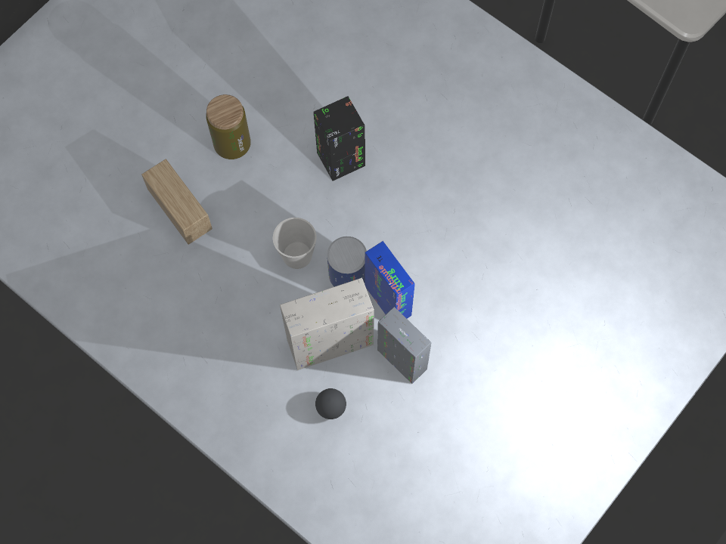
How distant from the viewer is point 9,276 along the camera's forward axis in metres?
2.32

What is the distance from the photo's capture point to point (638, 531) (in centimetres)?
288.5

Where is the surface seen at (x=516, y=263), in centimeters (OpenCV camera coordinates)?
(29.6, -1.7, 232.6)

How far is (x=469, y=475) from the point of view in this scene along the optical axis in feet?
7.16

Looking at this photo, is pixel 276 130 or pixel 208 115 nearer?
pixel 208 115

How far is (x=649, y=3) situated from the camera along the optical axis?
286.8 cm

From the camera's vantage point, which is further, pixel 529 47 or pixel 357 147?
pixel 529 47

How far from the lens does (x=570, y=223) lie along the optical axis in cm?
235.6

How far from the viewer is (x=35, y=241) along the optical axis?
7.700 feet

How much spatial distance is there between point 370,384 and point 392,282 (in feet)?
0.75

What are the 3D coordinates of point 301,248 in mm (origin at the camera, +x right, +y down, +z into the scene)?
(-119, -45, 2335)

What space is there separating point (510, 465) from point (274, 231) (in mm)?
613

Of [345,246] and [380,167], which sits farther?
[380,167]

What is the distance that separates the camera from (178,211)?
2.29 meters

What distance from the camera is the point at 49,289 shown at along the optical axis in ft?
7.58

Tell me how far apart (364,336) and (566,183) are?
52.9cm

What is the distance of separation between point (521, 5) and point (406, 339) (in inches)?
63.65
